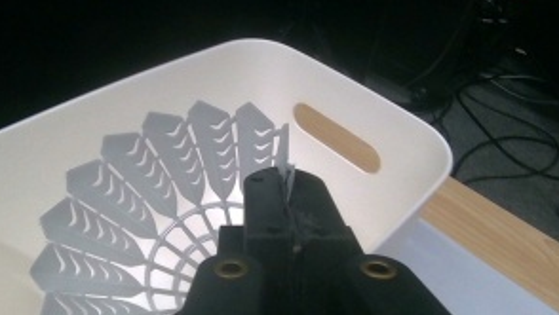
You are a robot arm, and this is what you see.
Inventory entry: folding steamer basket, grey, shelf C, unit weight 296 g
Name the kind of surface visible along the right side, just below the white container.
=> A light wood-toned surface
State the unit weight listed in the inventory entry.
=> The listed unit weight is 296 g.
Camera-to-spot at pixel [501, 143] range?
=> 61.5 in
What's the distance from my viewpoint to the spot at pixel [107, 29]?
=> 43.7 in
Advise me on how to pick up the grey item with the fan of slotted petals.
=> Grip one of its thin petals gently by the edge and lift slowly so that it doesn't bend or snap.
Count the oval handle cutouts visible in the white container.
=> There is one oval handle cutout visible.
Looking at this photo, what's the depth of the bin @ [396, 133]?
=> 10.8 in
